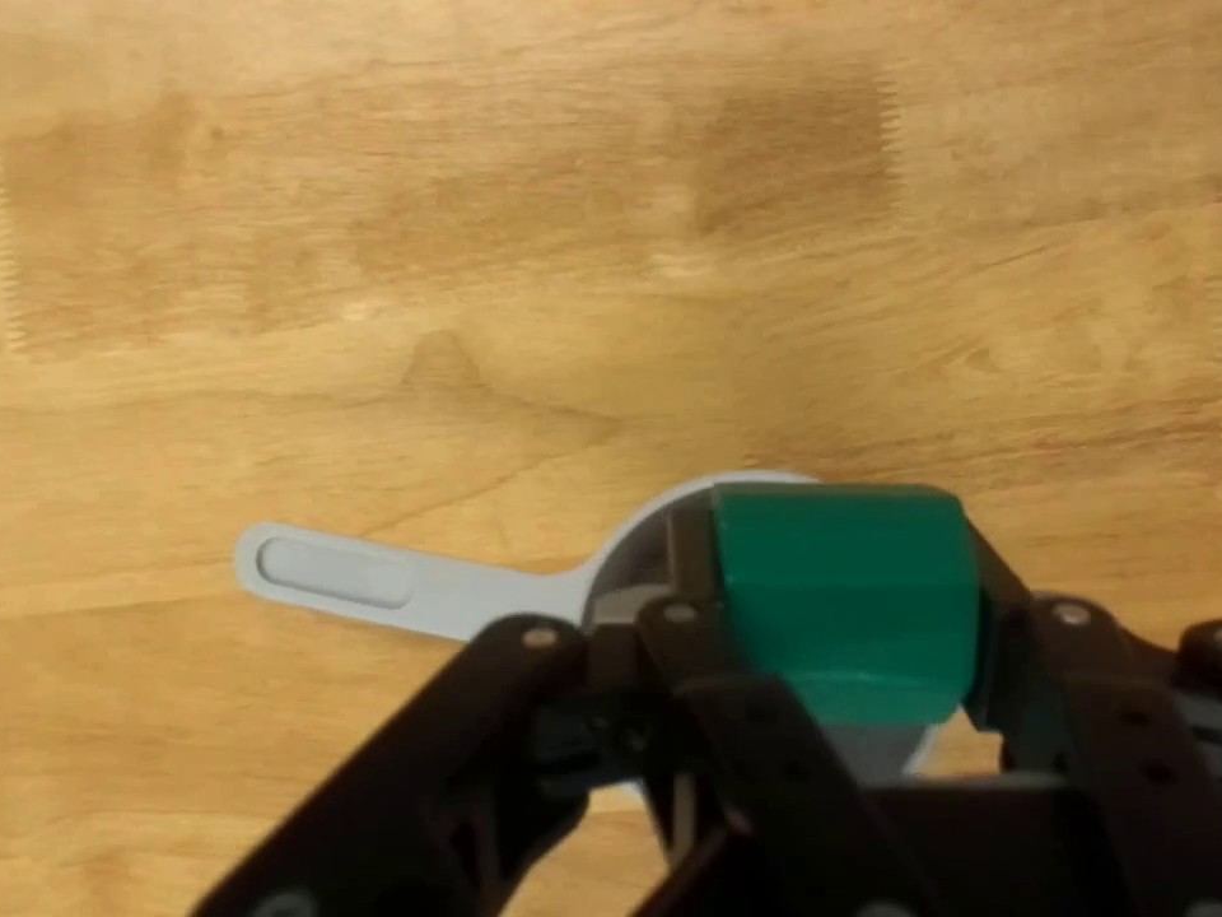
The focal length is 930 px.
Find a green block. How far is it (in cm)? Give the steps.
Position in the image: (849, 562)
Edges: (845, 487), (845, 724)
Size in the image = 724 - 487 = 237 px
Physical size ≈ 4.0 cm
Distance from the camera = focal length * physical size / size in the image = 930 * 4.0 / 237 = 15.7 cm
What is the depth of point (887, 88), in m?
0.261
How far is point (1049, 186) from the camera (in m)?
0.258
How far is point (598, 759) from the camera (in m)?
0.119
